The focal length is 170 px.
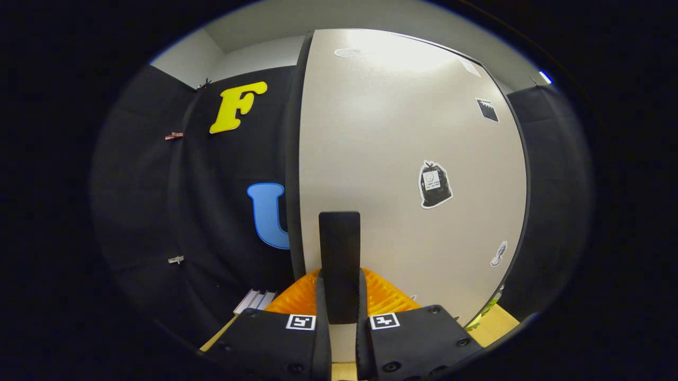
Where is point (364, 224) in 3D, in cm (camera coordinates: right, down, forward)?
(1.8, 2.7, 14.9)

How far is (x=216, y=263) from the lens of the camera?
1.839 feet

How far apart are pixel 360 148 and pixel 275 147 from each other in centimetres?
54.6

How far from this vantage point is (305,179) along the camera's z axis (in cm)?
14.3

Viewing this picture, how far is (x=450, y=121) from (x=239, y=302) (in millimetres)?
1025

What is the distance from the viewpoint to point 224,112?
0.54m

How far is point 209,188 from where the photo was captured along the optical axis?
55.6 cm

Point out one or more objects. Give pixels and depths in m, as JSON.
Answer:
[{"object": "pale cabinet door", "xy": [402, 159], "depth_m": 0.148}]

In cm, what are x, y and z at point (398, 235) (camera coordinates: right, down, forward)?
(5.1, 4.0, 15.2)

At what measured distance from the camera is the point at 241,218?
583 mm

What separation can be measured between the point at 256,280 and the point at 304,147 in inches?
28.55

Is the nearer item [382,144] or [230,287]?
[382,144]

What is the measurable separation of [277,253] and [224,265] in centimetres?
28.4

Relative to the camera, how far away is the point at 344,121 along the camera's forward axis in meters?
0.14

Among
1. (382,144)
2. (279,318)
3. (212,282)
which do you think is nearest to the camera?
(279,318)

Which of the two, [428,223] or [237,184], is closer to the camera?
[428,223]

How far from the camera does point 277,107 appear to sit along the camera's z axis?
22.77 inches

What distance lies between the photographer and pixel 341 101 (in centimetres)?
13.8
